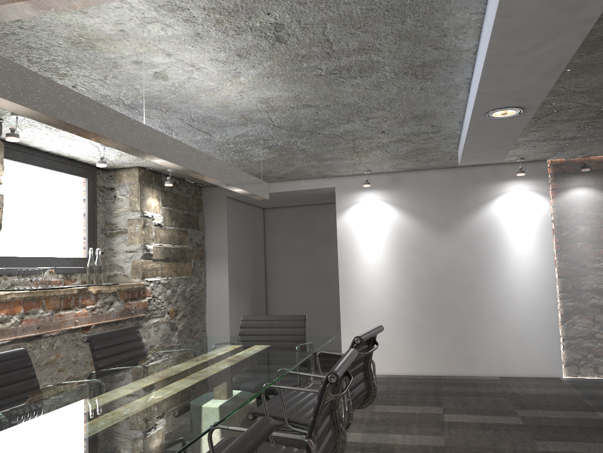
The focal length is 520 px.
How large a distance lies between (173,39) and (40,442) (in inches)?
63.7

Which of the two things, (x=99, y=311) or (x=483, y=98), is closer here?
(x=483, y=98)

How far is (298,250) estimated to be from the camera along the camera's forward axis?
725cm

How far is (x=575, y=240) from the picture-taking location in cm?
439

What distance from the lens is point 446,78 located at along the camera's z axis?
2830 mm

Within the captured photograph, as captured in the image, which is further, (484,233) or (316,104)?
(484,233)

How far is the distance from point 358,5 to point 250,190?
146 centimetres

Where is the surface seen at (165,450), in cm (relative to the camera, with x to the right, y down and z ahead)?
(-34, 57, 132)

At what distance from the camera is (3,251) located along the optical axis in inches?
147

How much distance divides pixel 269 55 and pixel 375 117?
50.3 inches

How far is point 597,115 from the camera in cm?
362

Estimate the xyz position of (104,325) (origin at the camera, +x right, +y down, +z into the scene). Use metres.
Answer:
(-1.57, 0.79, 4.17)

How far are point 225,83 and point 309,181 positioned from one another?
123 inches

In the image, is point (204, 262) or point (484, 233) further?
point (204, 262)

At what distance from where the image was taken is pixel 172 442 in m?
1.38

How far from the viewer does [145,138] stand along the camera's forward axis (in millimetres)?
2045

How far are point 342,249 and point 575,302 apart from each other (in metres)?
2.30

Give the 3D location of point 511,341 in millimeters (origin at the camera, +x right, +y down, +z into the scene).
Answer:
(2103, 1147, 5232)

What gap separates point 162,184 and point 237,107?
7.53 ft

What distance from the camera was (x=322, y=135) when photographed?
3.96 meters

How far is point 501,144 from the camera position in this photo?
3.87 metres

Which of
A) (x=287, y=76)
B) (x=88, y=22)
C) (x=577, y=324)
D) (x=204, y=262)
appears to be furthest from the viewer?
(x=204, y=262)

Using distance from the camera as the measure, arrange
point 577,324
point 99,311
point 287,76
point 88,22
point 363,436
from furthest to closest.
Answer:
point 577,324 → point 99,311 → point 363,436 → point 287,76 → point 88,22
